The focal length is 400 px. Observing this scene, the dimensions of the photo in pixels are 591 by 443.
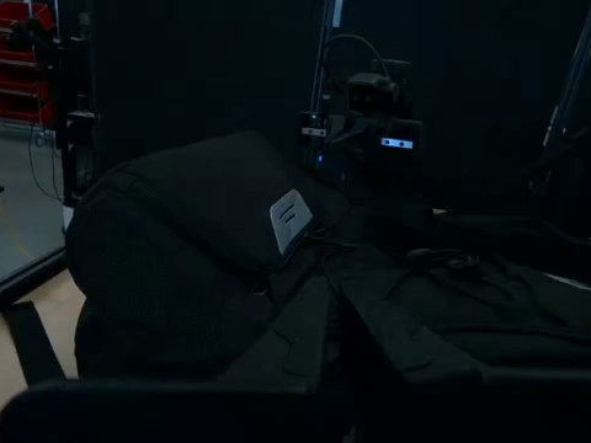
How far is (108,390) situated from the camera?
0.035 m

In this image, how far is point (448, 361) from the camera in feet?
0.198

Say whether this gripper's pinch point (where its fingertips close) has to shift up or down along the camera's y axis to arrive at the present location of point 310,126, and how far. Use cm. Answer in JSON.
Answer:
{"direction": "up", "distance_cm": 16.8}

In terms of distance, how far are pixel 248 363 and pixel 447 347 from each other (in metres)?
0.033

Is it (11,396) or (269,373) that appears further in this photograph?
(11,396)

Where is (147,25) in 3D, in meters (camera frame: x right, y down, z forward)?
(-0.476, -0.629, 1.264)

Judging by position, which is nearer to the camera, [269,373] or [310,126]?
[269,373]

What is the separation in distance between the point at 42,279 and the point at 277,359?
469mm

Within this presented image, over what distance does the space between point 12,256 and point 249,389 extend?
2.731m

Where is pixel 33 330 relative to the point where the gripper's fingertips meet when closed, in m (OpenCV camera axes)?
(-0.252, 0.082, 0.253)

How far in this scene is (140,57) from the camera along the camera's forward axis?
1295 mm

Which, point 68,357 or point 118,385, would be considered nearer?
point 118,385

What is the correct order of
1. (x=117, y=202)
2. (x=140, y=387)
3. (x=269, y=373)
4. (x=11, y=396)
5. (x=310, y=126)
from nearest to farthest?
1. (x=140, y=387)
2. (x=269, y=373)
3. (x=117, y=202)
4. (x=11, y=396)
5. (x=310, y=126)

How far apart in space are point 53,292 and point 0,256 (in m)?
2.281

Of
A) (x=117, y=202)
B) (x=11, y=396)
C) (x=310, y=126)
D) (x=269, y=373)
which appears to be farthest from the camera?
(x=310, y=126)

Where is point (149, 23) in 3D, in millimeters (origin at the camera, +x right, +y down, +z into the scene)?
(-467, -632, 1263)

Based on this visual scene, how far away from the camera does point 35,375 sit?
1.025 feet

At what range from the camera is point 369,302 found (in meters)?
0.086

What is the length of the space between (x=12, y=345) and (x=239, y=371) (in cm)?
38.3

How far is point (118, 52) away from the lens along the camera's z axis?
1300mm

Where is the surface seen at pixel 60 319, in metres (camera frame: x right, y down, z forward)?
(-0.231, 0.097, 0.384)

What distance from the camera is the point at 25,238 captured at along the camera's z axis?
7.899ft

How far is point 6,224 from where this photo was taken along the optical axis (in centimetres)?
258.7

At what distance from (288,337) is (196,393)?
0.118 ft

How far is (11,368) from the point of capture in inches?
12.52

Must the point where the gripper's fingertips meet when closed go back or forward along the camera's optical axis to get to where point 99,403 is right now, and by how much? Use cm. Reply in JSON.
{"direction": "back", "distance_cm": 7.4}

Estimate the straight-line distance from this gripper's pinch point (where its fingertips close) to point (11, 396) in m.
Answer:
0.306
